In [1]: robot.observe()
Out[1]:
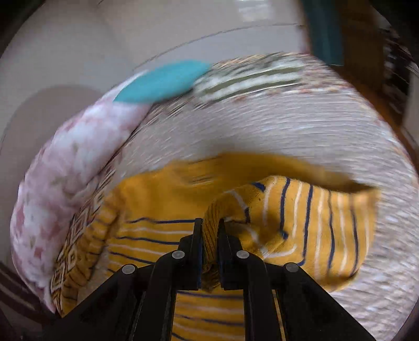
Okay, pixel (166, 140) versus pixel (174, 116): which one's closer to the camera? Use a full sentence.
In this photo, of pixel (166, 140) and pixel (174, 116), the one closer to the camera is pixel (166, 140).
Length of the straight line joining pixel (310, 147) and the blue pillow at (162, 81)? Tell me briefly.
Straight-line distance, pixel (310, 147) to the blue pillow at (162, 81): 57.7 cm.
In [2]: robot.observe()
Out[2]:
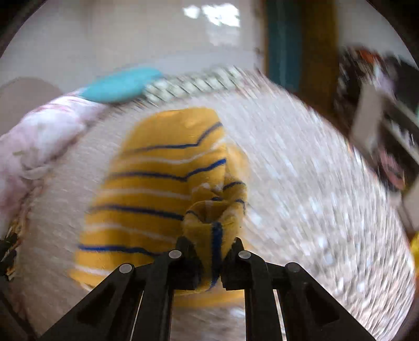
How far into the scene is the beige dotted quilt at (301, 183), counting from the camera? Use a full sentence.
The estimated depth of the beige dotted quilt at (301, 183) from the camera is 22.6 cm.
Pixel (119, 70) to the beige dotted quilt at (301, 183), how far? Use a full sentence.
The vector from pixel (119, 70) to the beige dotted quilt at (301, 183) has a length of 234.6 cm.
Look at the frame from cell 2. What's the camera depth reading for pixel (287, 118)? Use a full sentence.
From where the picture was taken, pixel (287, 118) is about 38.7 cm away.
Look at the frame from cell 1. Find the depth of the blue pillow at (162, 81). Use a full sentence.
Seen from the camera, the blue pillow at (162, 81) lies at a depth of 54.2 cm.
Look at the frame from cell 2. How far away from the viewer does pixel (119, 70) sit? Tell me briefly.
Pixel (119, 70) is at a depth of 151.6 cm.
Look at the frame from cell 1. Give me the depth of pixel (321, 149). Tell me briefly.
The range from the camera to pixel (321, 149) is 25.8 cm.
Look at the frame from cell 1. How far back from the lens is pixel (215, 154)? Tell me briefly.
The picture puts pixel (215, 154) at a depth of 35.9 cm.
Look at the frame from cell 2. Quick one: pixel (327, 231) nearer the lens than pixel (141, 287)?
no
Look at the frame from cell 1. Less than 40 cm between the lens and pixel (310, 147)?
yes
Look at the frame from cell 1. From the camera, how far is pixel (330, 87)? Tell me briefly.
The camera's distance to pixel (330, 87) comes out to 36.7 cm.
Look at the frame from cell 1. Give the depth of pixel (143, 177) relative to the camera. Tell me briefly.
Pixel (143, 177) appears at a camera distance of 36.4 cm.
